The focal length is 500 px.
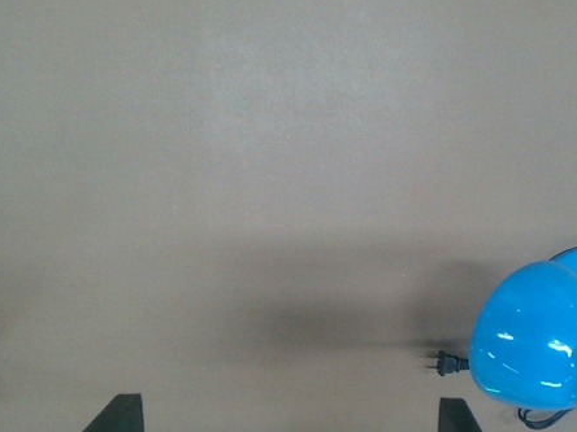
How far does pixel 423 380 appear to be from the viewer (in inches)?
22.70

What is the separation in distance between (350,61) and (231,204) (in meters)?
0.201

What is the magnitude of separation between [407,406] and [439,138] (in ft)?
1.037

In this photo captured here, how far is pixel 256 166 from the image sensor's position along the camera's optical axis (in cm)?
55.8

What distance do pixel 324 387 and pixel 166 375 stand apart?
18.5 centimetres

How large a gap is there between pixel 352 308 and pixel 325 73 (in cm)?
26.3

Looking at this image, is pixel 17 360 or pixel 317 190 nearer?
pixel 317 190

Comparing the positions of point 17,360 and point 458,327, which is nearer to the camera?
point 458,327

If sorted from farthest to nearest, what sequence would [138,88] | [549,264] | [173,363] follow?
[173,363]
[138,88]
[549,264]

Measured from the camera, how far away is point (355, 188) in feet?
1.814

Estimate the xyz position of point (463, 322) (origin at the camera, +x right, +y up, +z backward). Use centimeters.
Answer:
(20.2, -12.3, -56.4)

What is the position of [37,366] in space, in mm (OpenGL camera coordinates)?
(-294, -177, -608)

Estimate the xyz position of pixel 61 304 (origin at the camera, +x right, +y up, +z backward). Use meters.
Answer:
(-0.259, -0.102, -0.595)

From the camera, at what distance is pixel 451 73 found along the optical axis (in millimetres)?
529

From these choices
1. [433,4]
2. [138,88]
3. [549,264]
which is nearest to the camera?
[549,264]

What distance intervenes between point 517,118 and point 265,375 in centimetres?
40.7

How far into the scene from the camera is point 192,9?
0.541m

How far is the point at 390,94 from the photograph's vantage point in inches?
21.13

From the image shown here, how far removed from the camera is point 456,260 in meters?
0.555

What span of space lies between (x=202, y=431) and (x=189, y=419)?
0.070 feet

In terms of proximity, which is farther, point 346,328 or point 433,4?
point 346,328

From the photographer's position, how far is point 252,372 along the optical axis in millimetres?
590

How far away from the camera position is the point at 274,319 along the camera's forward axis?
57.9 centimetres
